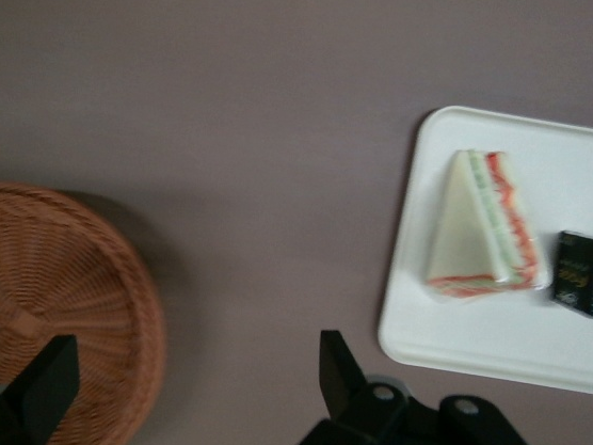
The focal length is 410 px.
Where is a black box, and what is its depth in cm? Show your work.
Position in the image: (574, 270)
Edges: (573, 233), (573, 308)
Apparent span = 308 - 233 = 75 px
Real span ≈ 7.2 cm
Distance from the camera = focal length · real span / apparent span = 410 · 7.2 / 75 = 39.4 cm
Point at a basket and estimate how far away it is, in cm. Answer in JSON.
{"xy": [16, 267], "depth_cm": 41.9}
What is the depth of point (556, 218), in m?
0.419
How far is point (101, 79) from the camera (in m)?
0.411
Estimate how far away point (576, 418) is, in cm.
43.9
